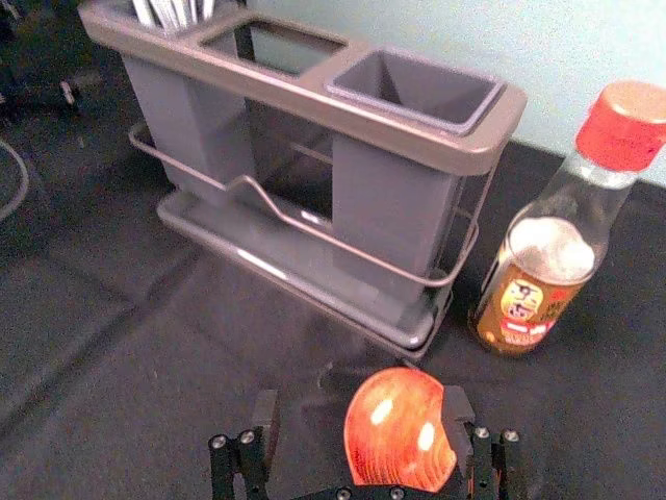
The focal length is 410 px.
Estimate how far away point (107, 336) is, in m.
0.280
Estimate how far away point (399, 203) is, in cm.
19.2
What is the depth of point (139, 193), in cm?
36.9
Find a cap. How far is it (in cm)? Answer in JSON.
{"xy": [622, 132], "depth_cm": 15.1}
